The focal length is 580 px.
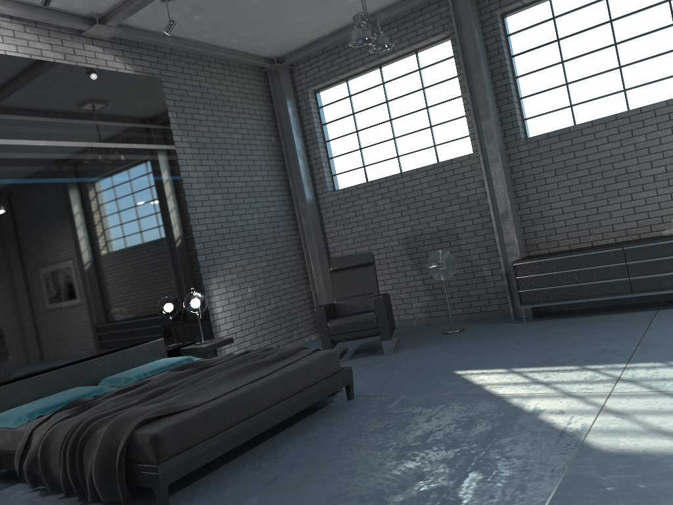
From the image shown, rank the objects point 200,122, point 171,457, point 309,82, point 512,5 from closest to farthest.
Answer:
point 171,457 → point 512,5 → point 200,122 → point 309,82

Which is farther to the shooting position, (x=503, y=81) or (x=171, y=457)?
(x=503, y=81)

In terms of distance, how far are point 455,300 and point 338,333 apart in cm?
191

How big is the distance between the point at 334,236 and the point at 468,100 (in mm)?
2727

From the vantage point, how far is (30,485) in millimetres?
3792

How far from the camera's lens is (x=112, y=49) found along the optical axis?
633cm

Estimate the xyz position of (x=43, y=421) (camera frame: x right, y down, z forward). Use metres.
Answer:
(-2.04, 1.17, 4.06)

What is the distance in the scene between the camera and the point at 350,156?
825 centimetres

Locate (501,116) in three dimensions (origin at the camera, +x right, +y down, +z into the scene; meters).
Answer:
(1.92, -1.58, 6.78)

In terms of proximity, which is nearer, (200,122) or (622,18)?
(622,18)

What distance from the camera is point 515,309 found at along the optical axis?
6.75 metres

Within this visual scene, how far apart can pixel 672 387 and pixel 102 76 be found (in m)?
5.72

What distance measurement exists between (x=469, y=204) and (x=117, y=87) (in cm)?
422

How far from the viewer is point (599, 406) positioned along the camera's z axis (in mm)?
3413

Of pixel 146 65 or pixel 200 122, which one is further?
pixel 200 122

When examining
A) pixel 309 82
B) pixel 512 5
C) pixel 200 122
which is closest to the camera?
pixel 512 5

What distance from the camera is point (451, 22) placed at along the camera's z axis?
22.9ft

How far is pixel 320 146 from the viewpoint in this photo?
832cm

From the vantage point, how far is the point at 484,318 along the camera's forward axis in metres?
7.18

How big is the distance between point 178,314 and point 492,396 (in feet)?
11.9

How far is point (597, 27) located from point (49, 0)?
5407 millimetres

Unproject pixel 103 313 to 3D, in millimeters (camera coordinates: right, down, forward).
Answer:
(-2235, 590, 5592)

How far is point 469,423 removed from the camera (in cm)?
358
